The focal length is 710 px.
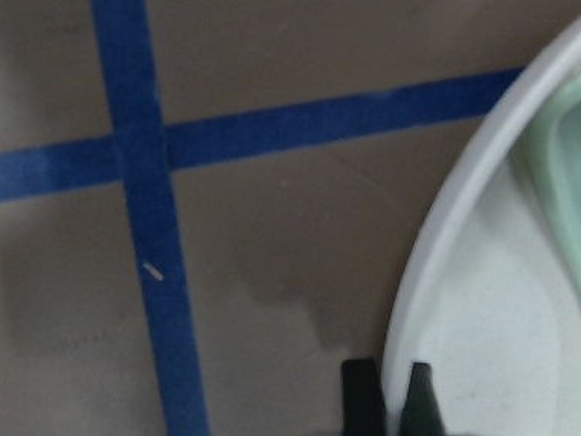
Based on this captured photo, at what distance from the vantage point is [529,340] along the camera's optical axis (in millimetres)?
181

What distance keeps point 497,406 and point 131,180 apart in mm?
108

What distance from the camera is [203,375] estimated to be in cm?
18.7

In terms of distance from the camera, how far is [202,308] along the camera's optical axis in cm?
18.0

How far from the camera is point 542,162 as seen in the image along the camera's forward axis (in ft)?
0.536

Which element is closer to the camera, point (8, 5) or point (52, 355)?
point (8, 5)

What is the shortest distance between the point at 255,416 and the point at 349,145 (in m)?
0.079

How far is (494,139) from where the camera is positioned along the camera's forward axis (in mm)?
157

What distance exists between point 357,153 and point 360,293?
0.132 ft

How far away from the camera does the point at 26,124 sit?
156mm

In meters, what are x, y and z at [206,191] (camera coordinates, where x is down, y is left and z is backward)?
(-0.006, 0.020, -0.169)

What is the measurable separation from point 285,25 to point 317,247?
0.189ft

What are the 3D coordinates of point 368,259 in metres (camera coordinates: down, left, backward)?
(0.011, -0.021, -0.190)

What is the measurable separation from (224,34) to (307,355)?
0.292 ft

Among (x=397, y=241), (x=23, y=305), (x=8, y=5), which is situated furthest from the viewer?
(x=397, y=241)

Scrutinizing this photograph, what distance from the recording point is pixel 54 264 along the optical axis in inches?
6.62

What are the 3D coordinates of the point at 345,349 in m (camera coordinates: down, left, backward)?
(0.037, -0.015, -0.198)

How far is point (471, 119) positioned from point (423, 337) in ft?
0.196

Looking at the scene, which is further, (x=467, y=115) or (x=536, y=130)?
(x=467, y=115)

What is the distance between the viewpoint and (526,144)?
0.536 ft

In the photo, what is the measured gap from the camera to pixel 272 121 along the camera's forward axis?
167 mm

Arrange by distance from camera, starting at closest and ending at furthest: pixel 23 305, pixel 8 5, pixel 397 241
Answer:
pixel 8 5 < pixel 23 305 < pixel 397 241

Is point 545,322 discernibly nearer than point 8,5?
No
